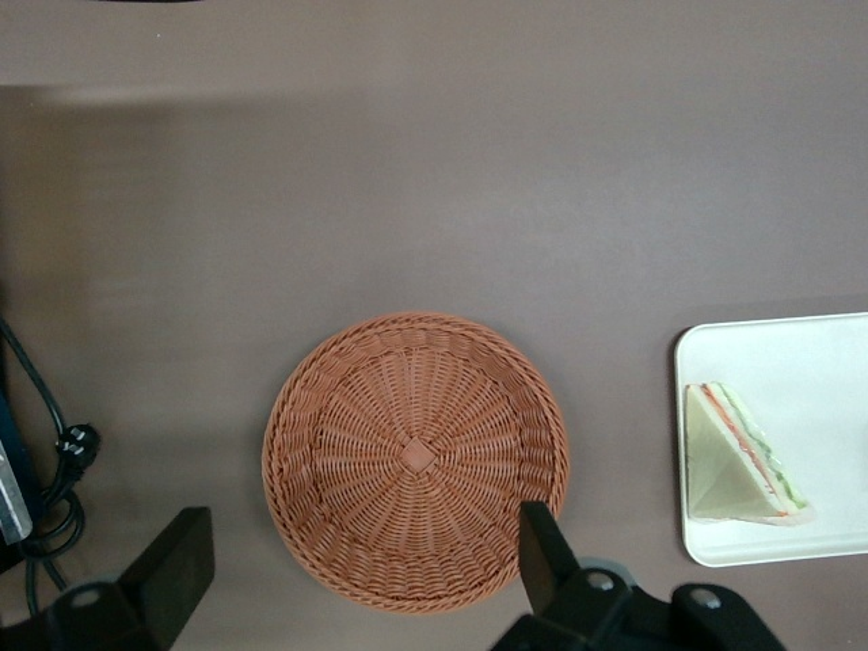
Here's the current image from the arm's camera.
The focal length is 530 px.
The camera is 0.55 m above the table.
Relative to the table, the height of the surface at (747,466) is 0.07 m.
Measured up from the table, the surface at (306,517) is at 0.03 m.
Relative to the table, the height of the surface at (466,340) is 0.04 m.
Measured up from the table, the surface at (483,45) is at 0.00 m.
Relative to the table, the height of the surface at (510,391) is 0.02 m.
